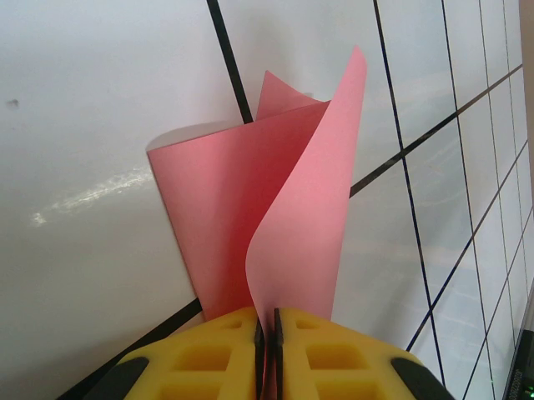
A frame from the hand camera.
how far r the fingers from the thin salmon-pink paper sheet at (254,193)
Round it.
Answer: 4 cm
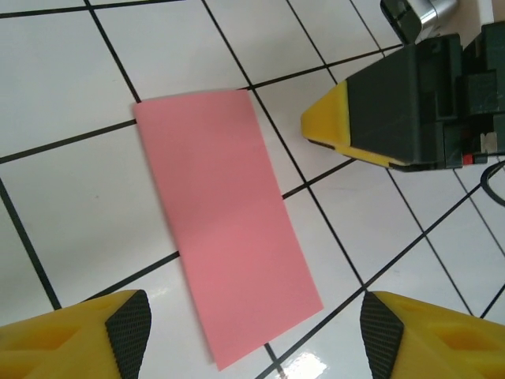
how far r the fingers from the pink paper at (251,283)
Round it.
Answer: 14 cm
